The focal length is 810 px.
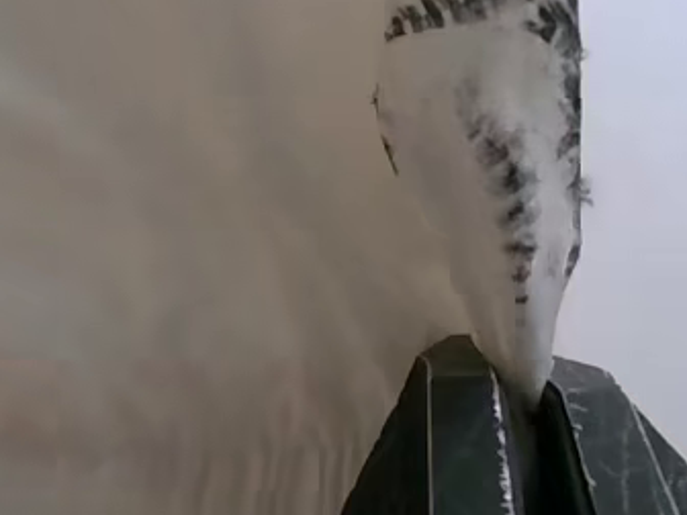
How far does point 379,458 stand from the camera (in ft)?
0.230

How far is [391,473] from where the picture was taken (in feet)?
0.219

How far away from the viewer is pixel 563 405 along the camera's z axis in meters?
0.068

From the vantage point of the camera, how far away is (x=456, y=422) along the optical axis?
2.64 inches

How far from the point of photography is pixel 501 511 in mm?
60

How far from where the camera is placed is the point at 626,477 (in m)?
0.064

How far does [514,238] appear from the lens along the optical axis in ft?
0.218

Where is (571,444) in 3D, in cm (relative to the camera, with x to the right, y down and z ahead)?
(1.9, 1.6, 6.5)

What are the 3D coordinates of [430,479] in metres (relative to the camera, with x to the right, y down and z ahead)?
(0.007, 0.018, 0.063)

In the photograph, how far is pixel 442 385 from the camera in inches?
2.80

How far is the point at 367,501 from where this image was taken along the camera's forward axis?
2.58 inches

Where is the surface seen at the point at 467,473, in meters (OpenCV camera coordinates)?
(0.010, 0.017, 0.062)
